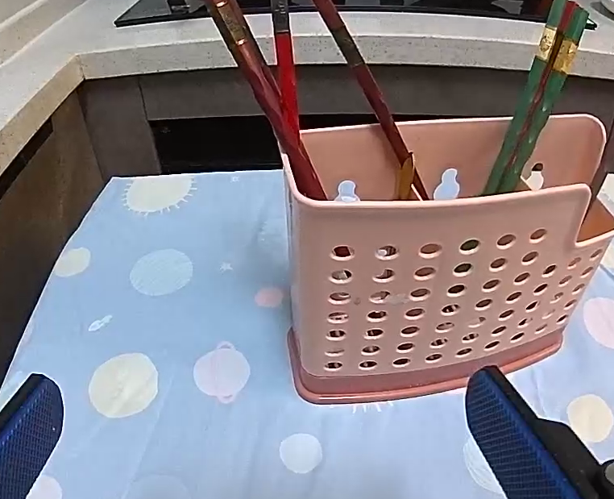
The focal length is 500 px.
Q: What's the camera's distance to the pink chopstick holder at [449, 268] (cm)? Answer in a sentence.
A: The camera is separated from the pink chopstick holder at [449, 268] by 21.7cm.
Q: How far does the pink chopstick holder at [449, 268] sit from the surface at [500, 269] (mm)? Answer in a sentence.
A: The estimated distance from the pink chopstick holder at [449, 268] to the surface at [500, 269] is 30mm.
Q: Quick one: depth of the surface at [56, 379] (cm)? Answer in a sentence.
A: From the viewpoint of this photo, the surface at [56, 379] is 29.0cm away.
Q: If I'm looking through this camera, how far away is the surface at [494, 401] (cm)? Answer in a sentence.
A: The surface at [494, 401] sits 10.0cm from the camera.
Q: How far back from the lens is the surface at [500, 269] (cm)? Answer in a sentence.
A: Relative to the camera, the surface at [500, 269] sits at a depth of 22.4cm.
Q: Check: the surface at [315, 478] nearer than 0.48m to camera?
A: Yes
